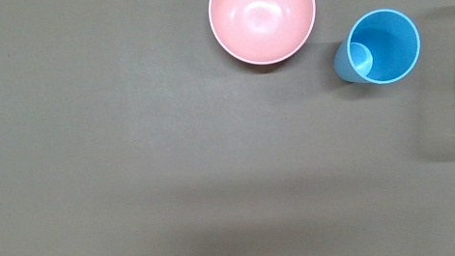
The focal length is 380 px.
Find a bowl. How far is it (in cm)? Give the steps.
Position in the image: (262, 0)
Endpoints: (209, 9), (315, 9)
Apparent size = 315 - 209 = 106 px
Actual size ≈ 13.6 cm
Depth = focal length × actual size / apparent size = 380 × 13.6 / 106 = 48.8 cm
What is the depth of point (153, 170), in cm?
54.9
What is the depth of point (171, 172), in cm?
54.9
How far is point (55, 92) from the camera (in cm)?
54.1
